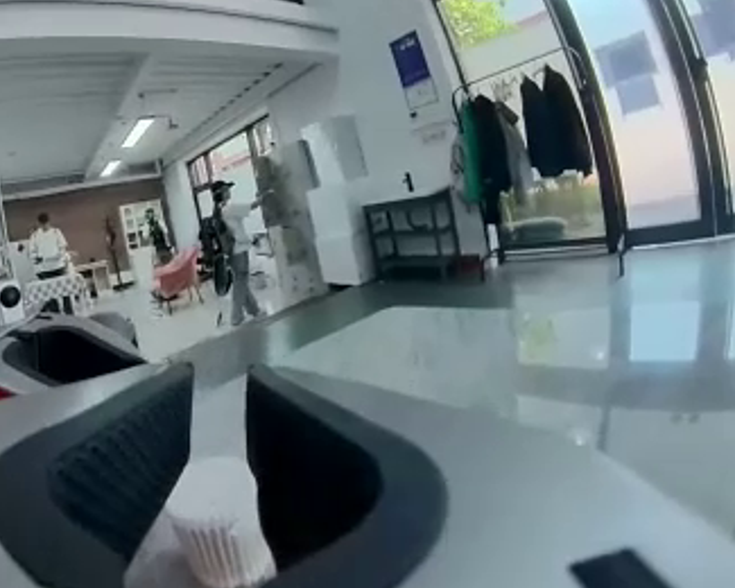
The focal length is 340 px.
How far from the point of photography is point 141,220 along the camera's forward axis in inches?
161.93

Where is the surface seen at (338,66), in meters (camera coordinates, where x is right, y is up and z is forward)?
(-0.139, 2.122, 2.832)

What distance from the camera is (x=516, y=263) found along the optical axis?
281.1 centimetres

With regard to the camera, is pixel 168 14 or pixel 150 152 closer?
pixel 168 14

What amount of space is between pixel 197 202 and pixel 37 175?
246.6cm

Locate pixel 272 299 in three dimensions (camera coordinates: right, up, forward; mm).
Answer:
(-1038, -91, 3825)

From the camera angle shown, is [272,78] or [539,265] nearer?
[539,265]

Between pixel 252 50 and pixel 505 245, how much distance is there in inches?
102.86

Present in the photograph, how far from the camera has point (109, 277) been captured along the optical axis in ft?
12.78

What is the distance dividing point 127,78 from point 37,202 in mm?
2834

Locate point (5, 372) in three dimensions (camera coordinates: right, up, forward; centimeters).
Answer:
(-19.8, -6.6, 13.1)

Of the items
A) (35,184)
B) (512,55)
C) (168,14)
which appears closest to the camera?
(168,14)

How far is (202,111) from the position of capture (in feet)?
12.46

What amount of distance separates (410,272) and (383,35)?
209.5cm

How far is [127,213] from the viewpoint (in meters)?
3.94

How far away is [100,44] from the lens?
1.25m

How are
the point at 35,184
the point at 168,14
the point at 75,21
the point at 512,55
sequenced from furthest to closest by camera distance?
the point at 35,184, the point at 512,55, the point at 168,14, the point at 75,21

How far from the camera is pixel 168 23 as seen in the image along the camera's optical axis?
150.0 cm

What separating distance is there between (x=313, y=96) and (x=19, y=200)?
14.258 feet

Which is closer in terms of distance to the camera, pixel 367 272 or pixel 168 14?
pixel 168 14

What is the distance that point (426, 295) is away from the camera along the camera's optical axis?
2.59m

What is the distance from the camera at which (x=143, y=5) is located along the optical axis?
133.2 centimetres

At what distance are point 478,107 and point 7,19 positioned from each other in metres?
3.17
